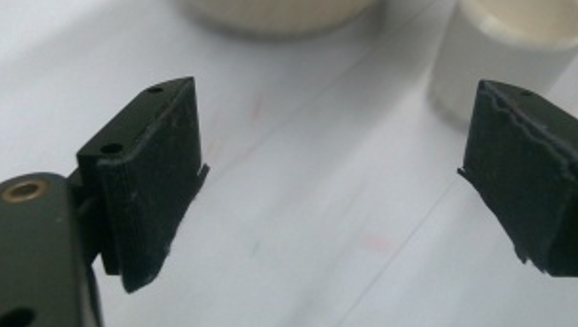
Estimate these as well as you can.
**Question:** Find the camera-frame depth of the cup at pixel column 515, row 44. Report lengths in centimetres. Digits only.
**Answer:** 17.7

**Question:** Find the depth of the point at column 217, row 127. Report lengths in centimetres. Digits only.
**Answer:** 23.4

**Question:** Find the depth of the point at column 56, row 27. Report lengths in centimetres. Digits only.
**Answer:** 27.7

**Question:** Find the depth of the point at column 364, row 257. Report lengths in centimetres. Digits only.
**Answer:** 19.4

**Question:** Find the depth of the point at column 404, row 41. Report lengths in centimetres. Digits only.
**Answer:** 27.3

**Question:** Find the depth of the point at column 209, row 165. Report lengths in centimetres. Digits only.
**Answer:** 21.9

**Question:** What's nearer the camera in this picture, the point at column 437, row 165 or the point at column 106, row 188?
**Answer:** point at column 106, row 188

